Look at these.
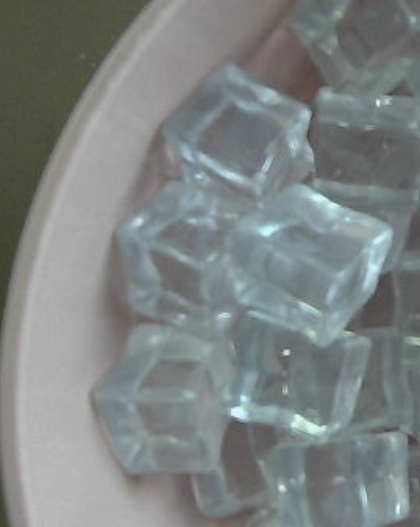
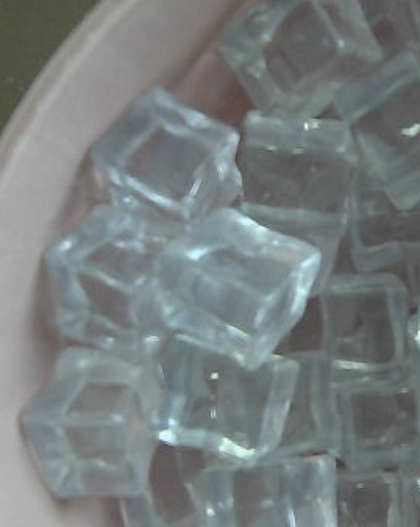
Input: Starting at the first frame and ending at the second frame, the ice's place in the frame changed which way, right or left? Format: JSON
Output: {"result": "left"}
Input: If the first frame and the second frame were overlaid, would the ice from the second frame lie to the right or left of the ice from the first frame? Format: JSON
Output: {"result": "left"}
